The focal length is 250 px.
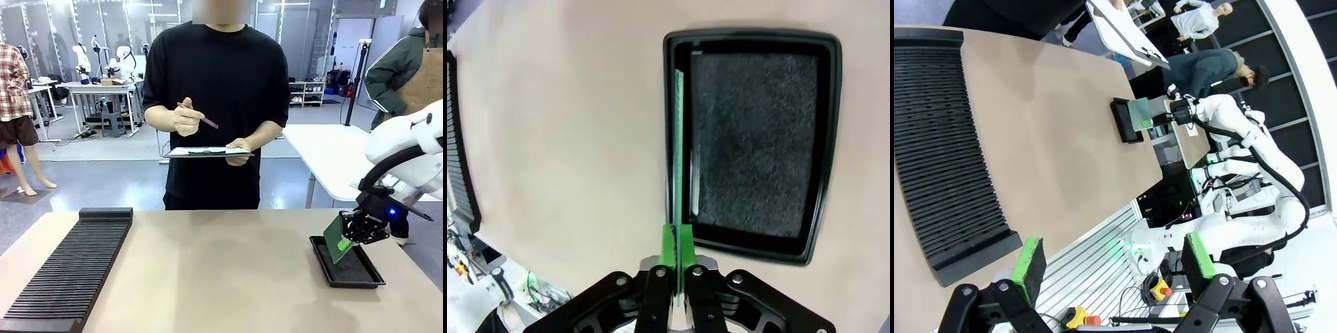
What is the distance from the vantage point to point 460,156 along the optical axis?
1.531 ft

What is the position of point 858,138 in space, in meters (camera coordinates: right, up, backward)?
(0.160, 0.027, -0.167)

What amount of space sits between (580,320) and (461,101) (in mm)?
628

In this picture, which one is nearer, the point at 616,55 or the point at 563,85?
the point at 616,55

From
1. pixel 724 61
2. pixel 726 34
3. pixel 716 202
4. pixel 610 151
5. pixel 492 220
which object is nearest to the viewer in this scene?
pixel 726 34

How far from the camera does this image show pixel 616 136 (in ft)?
0.88

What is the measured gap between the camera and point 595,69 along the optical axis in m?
0.25

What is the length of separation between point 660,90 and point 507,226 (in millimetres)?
463

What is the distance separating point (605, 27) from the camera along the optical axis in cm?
23.3

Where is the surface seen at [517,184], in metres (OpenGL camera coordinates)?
(-0.273, -0.025, -0.390)

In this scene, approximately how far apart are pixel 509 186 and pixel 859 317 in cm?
59.3

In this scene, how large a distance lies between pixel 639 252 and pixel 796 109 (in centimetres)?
24.2

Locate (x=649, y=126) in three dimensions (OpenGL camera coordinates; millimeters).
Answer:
(-19, 44, -247)

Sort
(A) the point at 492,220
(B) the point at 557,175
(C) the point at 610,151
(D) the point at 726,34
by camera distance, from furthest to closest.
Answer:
(A) the point at 492,220, (B) the point at 557,175, (C) the point at 610,151, (D) the point at 726,34

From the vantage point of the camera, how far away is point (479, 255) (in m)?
1.68

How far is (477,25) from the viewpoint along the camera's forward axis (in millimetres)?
340

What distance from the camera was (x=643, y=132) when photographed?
0.25 metres

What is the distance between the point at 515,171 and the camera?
380 millimetres

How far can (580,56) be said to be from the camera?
25.7cm

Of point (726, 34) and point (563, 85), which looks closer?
point (726, 34)

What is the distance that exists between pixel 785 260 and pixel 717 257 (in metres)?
0.08

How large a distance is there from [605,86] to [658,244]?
19.0 cm

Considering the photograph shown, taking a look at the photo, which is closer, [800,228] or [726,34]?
[726,34]
